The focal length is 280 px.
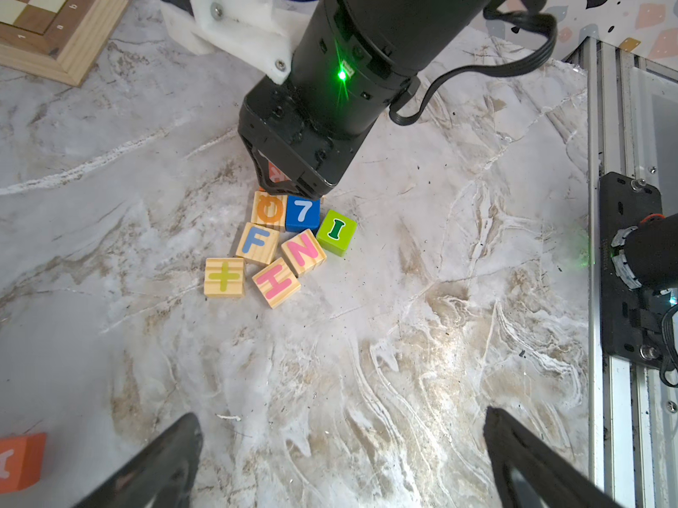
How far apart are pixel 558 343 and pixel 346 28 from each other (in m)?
0.310

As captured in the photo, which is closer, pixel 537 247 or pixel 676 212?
pixel 537 247

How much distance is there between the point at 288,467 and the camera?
0.698 ft

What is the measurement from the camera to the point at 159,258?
0.809 ft

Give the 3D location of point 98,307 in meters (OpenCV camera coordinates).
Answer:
(-0.191, 0.040, 0.229)

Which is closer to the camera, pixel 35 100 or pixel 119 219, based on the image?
pixel 119 219

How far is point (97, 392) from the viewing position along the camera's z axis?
21.2 cm

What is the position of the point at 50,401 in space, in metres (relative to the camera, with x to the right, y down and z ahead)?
(-0.208, 0.100, 0.207)

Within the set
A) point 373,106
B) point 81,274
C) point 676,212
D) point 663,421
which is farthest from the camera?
point 676,212

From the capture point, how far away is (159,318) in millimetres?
233

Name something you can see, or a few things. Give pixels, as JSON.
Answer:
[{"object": "block", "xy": [4, 465]}]

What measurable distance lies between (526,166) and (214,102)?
1.152ft

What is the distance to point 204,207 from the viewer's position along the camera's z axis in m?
0.265

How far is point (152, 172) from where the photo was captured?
0.882 feet

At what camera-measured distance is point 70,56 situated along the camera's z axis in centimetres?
27.1

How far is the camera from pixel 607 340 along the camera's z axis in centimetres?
27.3

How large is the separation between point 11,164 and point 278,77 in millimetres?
262

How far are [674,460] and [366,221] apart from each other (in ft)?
1.164
